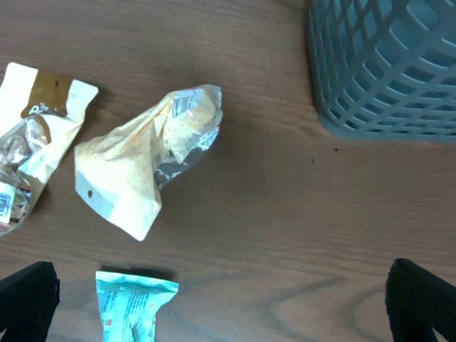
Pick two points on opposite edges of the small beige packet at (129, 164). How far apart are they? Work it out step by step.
Physical span ≈ 17.0 cm
Edges: (96, 212), (182, 90)
Span in pixels = sqrt((182 - 96)^2 + (212 - 90)^2) = 149 px
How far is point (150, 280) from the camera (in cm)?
32.0
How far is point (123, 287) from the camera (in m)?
0.30
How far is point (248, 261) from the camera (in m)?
0.35
